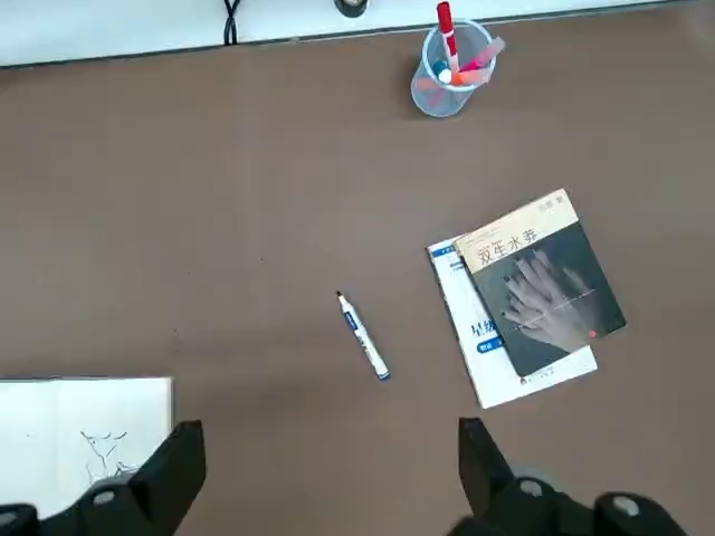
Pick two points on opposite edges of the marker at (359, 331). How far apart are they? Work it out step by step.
Physical size ≈ 13.9 cm
Edge pixels: (337, 291), (386, 379)
Size in pixels = sqrt((386 - 337)^2 + (379 - 291)^2) = 101 px
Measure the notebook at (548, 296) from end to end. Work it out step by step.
Physical size ≈ 20.9 cm
Edge pixels: (509, 214), (574, 350)
Size in pixels = sqrt((574 - 509)^2 + (350 - 214)^2) = 151 px
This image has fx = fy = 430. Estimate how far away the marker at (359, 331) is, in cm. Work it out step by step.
Distance = focal length * physical size / size in pixels = 430 * 13.9 / 101 = 59.2 cm
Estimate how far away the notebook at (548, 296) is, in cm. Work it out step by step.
Distance = focal length * physical size / size in pixels = 430 * 20.9 / 151 = 59.5 cm
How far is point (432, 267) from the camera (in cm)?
61.0
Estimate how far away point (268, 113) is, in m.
0.609
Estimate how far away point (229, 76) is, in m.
0.609
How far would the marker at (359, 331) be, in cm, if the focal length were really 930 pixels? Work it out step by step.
Distance = focal length * physical size / size in pixels = 930 * 13.9 / 101 = 128.0 cm
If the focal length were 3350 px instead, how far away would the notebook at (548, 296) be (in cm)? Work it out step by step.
Distance = focal length * physical size / size in pixels = 3350 * 20.9 / 151 = 463.7 cm
